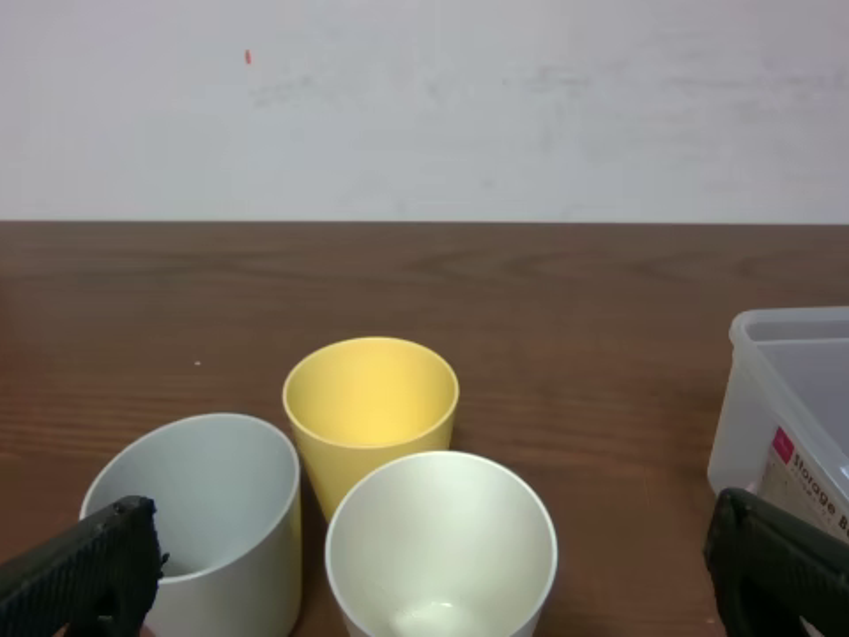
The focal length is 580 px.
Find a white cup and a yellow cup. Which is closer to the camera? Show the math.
White cup: at (443, 549), depth ~ 23.6 cm
Yellow cup: at (372, 390), depth ~ 29.5 cm
Depths: 23.6 < 29.5
Answer: white cup
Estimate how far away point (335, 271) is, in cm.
52.4
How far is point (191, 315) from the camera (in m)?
0.463
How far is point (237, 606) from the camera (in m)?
0.203
